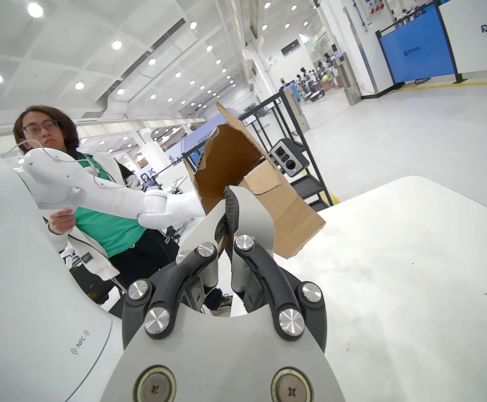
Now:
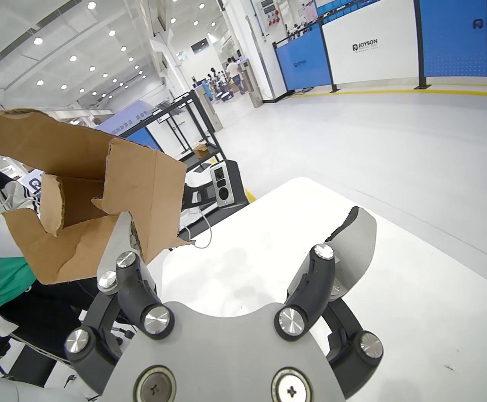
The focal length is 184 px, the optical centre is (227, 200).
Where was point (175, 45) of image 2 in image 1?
[266, 51]
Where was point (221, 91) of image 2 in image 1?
[310, 90]
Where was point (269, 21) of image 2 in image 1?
[372, 9]
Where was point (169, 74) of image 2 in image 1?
[257, 80]
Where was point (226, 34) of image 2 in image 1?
[320, 31]
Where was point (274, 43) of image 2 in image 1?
[378, 32]
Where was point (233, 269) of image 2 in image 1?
[311, 266]
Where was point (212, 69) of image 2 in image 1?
[302, 69]
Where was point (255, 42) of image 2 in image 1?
[354, 34]
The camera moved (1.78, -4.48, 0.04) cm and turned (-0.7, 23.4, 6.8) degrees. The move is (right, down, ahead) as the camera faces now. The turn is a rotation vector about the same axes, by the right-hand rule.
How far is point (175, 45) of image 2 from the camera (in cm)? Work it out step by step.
Same point in image 1: (266, 51)
Lens distortion: too large to triangulate
Depth ≈ 489.7 cm
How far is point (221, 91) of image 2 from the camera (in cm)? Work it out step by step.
Same point in image 1: (310, 90)
Lens distortion: too large to triangulate
Depth ≈ 534.3 cm
